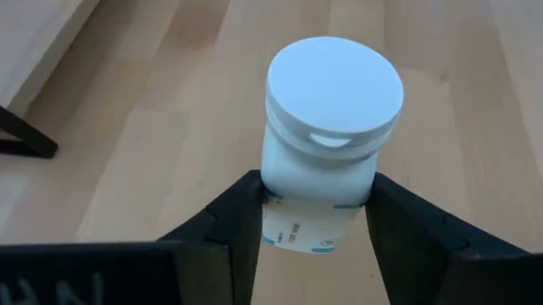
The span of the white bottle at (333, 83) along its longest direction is 3.0 in.
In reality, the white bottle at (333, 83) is 1.3 in wide.
